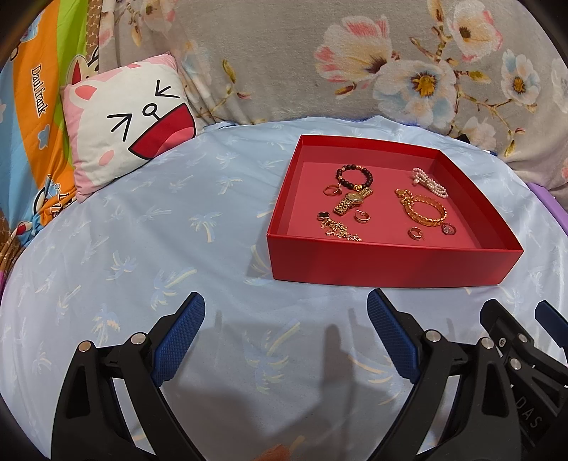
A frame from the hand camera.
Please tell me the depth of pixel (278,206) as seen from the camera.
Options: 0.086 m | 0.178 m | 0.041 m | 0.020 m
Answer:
0.178 m
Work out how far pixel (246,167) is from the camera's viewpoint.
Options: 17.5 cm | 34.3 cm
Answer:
34.3 cm
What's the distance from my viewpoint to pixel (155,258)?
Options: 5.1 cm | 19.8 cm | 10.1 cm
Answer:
19.8 cm
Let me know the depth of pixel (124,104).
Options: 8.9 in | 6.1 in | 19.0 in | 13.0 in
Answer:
13.0 in
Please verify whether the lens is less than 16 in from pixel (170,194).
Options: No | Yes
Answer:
Yes
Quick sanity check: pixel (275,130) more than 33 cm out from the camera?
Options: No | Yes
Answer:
Yes
